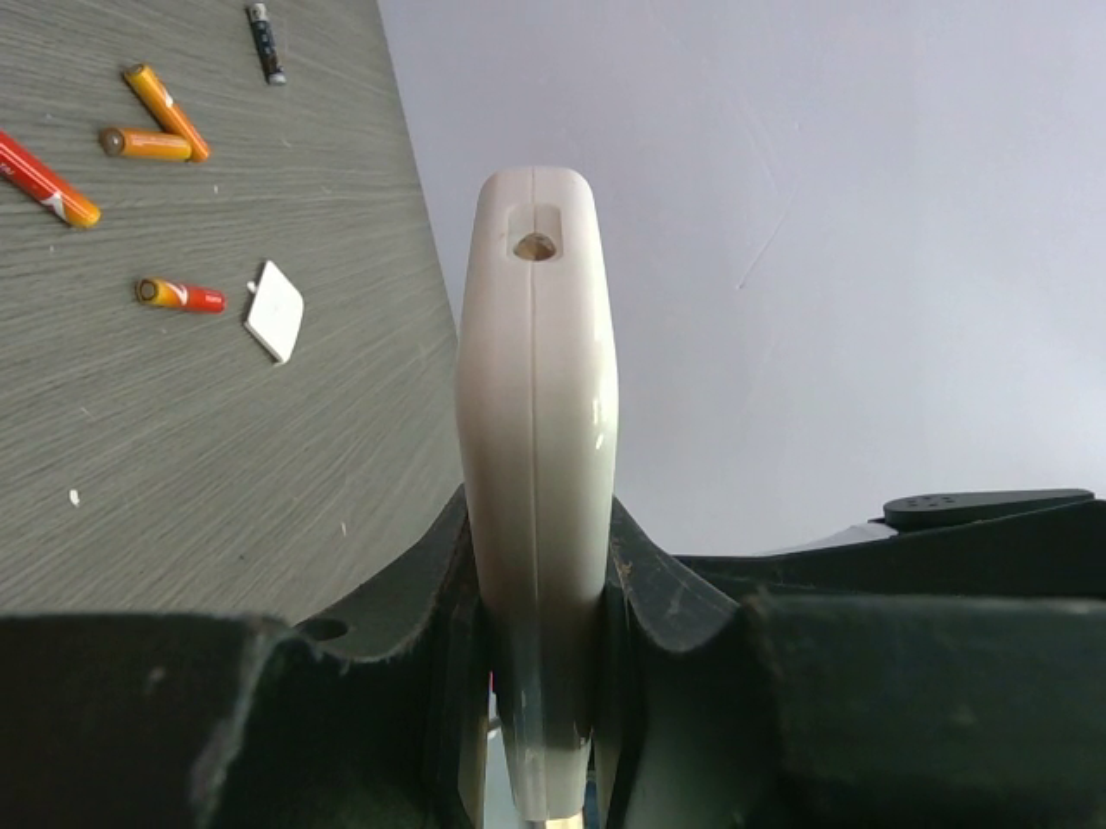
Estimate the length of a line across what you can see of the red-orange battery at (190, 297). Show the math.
Actual size ≈ 3.8 cm
Opposite edges: (135, 288), (224, 303)
Size in pixels = √((224 − 135)² + (303 − 288)²) = 90 px
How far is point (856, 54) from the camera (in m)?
0.65
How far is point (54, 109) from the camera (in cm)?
23.6
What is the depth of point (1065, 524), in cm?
15.4
